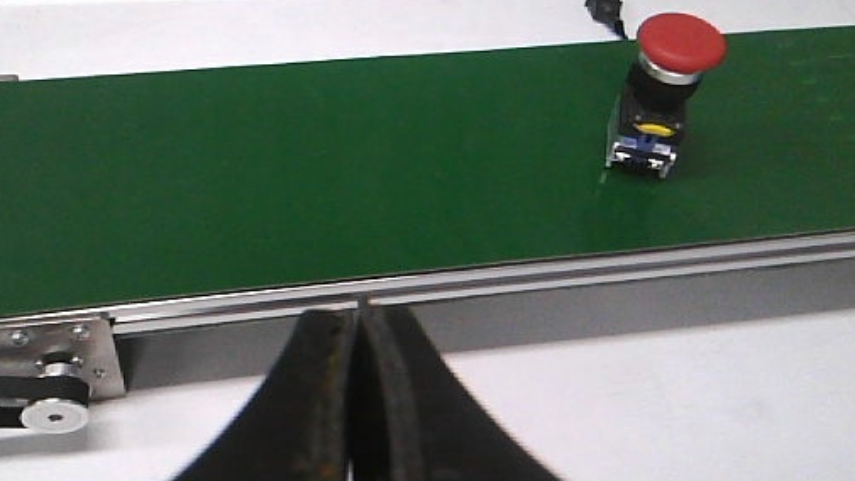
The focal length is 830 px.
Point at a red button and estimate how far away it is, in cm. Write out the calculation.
Location: (679, 41)
Edge pixels: (640, 44), (725, 44)
Apparent span = 725 - 640 = 85 px
True span ≈ 3.7 cm
Depth = focal length * true span / apparent span = 830 * 3.7 / 85 = 36.1 cm
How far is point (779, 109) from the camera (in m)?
0.446
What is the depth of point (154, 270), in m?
0.363
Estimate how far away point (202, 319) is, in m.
0.363
